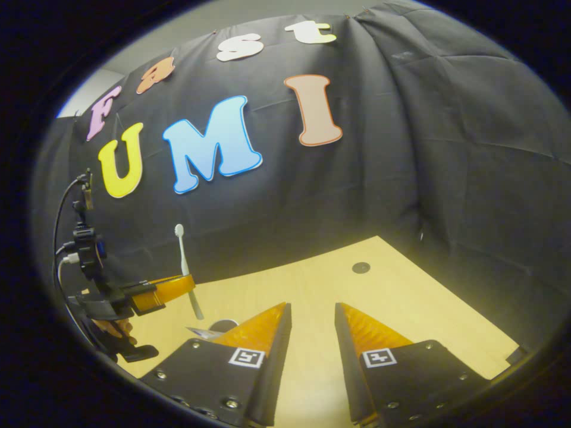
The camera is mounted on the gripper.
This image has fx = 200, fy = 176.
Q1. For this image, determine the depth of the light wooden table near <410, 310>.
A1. 30.8cm or so.

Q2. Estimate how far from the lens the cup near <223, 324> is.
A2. 33.1cm.

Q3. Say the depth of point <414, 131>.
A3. Point <414, 131> sits about 49.5cm away.

